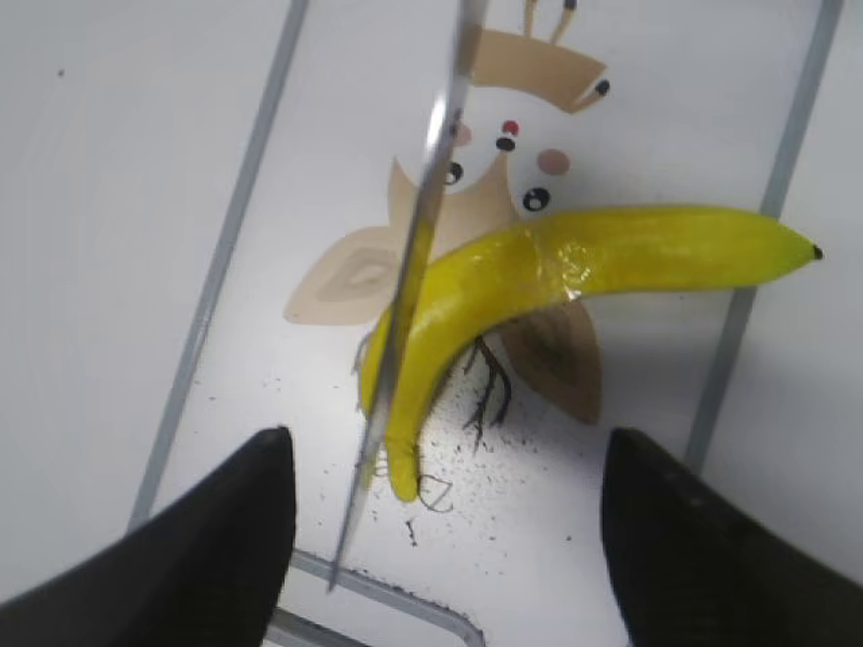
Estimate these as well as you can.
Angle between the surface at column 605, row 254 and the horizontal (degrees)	4°
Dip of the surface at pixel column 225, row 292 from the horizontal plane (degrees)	0°
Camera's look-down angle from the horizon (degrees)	82°
